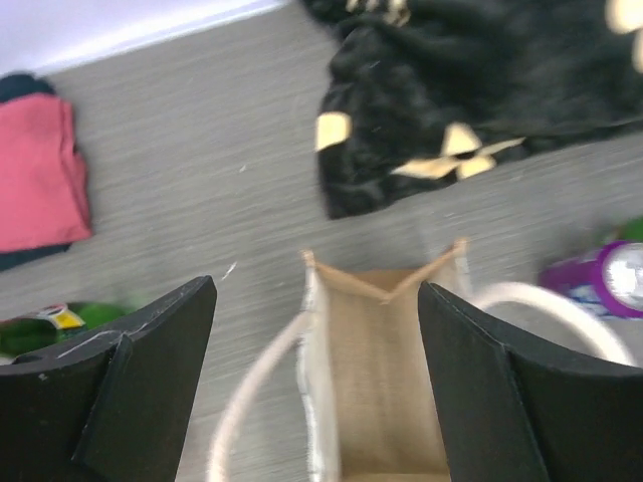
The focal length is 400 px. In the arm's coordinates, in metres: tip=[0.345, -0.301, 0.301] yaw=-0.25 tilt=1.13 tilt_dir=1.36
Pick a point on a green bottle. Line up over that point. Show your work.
Green bottle: at (25, 333)
Spot straight below the gripper: (339, 321)
Offset right in the picture ≈ -0.236 m
Offset up in the picture ≈ -0.018 m
Picture right, in the arm's axes = (cos(yaw), sin(yaw)) = (cos(-0.25), sin(-0.25)) = (0.969, -0.247)
Picture up, in the arm's axes = (-sin(yaw), cos(yaw)) = (0.247, 0.969)
Move = offset right × picture right + offset up × picture up = -0.236 × (0.969, -0.247) + (-0.018) × (0.247, 0.969) = (-0.233, 0.041) m
New position = tip + move = (0.345, -0.301) + (-0.233, 0.041) = (0.112, -0.260) m
Length of the move = √((-0.233)² + 0.041²) = 0.237 m
Already lined up (within 0.02 m)? 0.237 ≥ 0.02, so no
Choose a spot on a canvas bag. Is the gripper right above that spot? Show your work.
Canvas bag: at (363, 372)
Spot straight below the gripper: (339, 321)
Offset right in the picture ≈ 0.025 m
Offset up in the picture ≈ -0.052 m
Picture right, in the arm's axes = (cos(yaw), sin(yaw)) = (cos(-0.25), sin(-0.25)) = (0.969, -0.247)
Picture up, in the arm's axes = (-sin(yaw), cos(yaw)) = (0.247, 0.969)
Move = offset right × picture right + offset up × picture up = 0.025 × (0.969, -0.247) + (-0.052) × (0.247, 0.969) = (0.011, -0.057) m
New position = tip + move = (0.345, -0.301) + (0.011, -0.057) = (0.356, -0.358) m
Length of the move = √(0.011² + (-0.057)²) = 0.058 m
Lined up (within 0.02 m)? 0.058 ≥ 0.02, so no
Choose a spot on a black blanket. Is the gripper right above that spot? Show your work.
Black blanket: at (449, 89)
Spot straight below the gripper: (339, 321)
Offset right in the picture ≈ 0.110 m
Offset up in the picture ≈ 0.218 m
Picture right, in the arm's axes = (cos(yaw), sin(yaw)) = (cos(-0.25), sin(-0.25)) = (0.969, -0.247)
Picture up, in the arm's axes = (-sin(yaw), cos(yaw)) = (0.247, 0.969)
Move = offset right × picture right + offset up × picture up = 0.110 × (0.969, -0.247) + 0.218 × (0.247, 0.969) = (0.160, 0.184) m
New position = tip + move = (0.345, -0.301) + (0.160, 0.184) = (0.505, -0.117) m
Length of the move = √(0.160² + 0.184²) = 0.244 m
Lined up (within 0.02 m)? 0.244 ≥ 0.02, so no
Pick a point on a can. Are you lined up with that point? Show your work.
Can: at (601, 278)
Spot straight below the gripper: (339, 321)
Offset right in the picture ≈ 0.211 m
Offset up in the picture ≈ 0.029 m
Picture right, in the arm's axes = (cos(yaw), sin(yaw)) = (cos(-0.25), sin(-0.25)) = (0.969, -0.247)
Picture up, in the arm's axes = (-sin(yaw), cos(yaw)) = (0.247, 0.969)
Move = offset right × picture right + offset up × picture up = 0.211 × (0.969, -0.247) + 0.029 × (0.247, 0.969) = (0.212, -0.024) m
New position = tip + move = (0.345, -0.301) + (0.212, -0.024) = (0.557, -0.325) m
Length of the move = √(0.212² + (-0.024)²) = 0.213 m
Lined up (within 0.02 m)? 0.213 ≥ 0.02, so no
